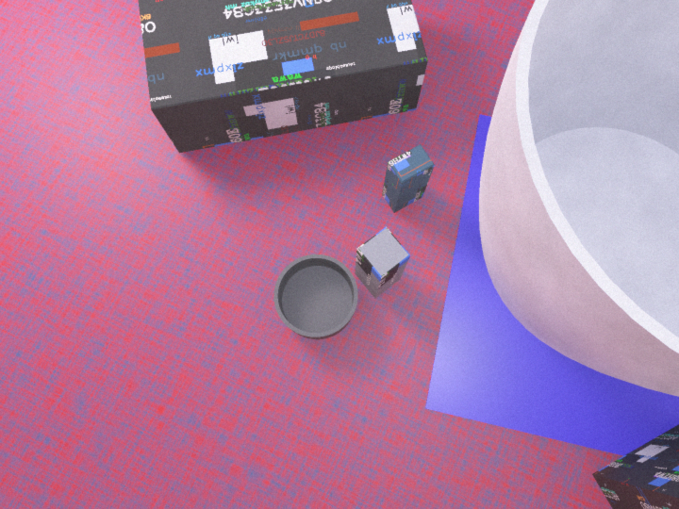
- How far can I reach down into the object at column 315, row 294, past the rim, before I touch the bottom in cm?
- 1.8 cm.
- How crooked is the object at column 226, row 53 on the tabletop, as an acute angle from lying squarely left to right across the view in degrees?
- 11°.
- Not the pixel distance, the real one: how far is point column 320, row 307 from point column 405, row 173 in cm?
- 10.4 cm.
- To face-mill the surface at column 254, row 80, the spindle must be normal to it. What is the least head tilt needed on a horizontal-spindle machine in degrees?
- 90°.
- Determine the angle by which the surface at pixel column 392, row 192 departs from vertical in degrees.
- 0°.
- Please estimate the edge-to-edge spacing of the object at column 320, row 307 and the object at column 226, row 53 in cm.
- 10.1 cm.
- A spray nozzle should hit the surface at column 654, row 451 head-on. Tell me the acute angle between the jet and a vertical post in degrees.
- 90°.
